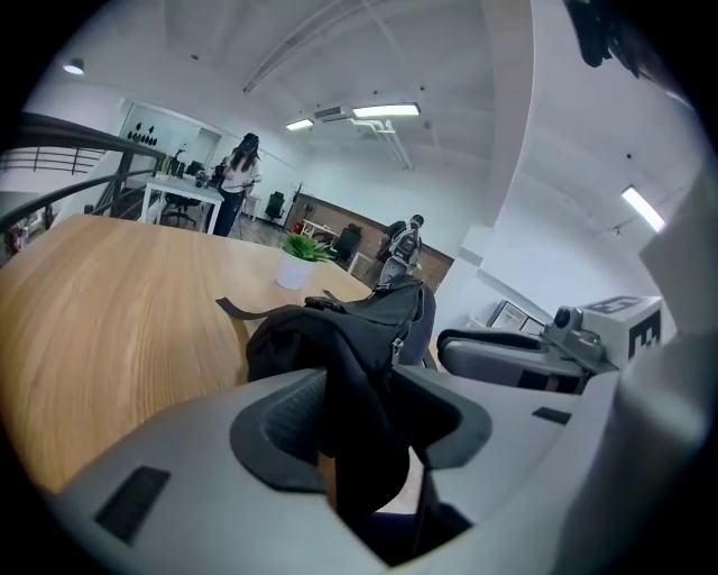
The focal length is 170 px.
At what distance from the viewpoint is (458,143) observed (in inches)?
81.71

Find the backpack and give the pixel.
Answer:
[338,338]

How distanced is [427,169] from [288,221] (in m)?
4.118

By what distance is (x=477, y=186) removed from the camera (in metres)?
2.398

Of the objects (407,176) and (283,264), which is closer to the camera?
(283,264)

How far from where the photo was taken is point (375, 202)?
11.235 feet

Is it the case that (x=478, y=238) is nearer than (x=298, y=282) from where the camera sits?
No

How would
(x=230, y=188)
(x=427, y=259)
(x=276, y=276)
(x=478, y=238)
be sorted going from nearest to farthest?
(x=276, y=276)
(x=230, y=188)
(x=478, y=238)
(x=427, y=259)

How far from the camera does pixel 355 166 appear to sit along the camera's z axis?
12.105 feet

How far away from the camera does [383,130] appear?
7.085 feet

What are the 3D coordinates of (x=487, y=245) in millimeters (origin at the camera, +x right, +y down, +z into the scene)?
(1958, -611, 2201)

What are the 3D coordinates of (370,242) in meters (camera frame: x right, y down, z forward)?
(0.238, -0.919, 3.522)

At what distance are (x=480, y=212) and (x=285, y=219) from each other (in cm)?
520.4

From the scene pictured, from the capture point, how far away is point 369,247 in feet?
11.587

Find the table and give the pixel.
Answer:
(113, 304)

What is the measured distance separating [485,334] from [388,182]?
3893 millimetres

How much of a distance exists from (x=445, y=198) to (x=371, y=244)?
5.601 ft

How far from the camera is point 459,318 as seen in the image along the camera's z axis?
255.4 centimetres

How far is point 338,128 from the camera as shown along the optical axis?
10.293 feet
